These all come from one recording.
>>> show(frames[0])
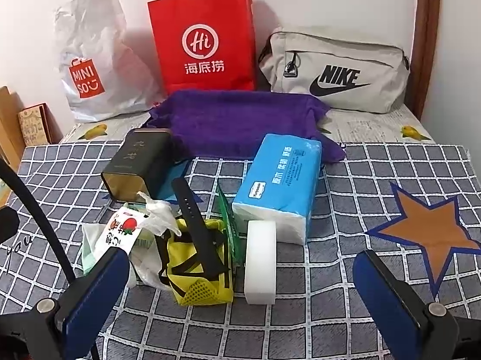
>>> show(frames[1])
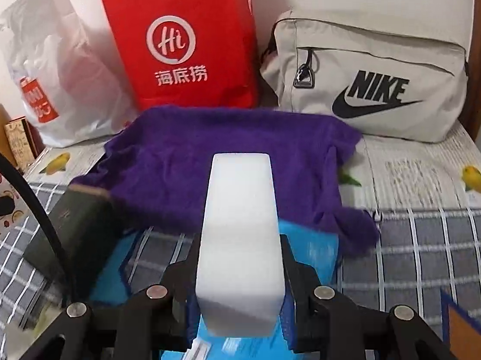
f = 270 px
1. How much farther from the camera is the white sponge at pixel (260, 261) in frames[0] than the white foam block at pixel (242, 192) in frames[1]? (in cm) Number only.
13.4
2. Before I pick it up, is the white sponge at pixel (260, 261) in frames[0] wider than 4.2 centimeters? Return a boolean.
false
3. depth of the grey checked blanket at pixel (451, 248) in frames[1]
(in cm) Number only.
21.2
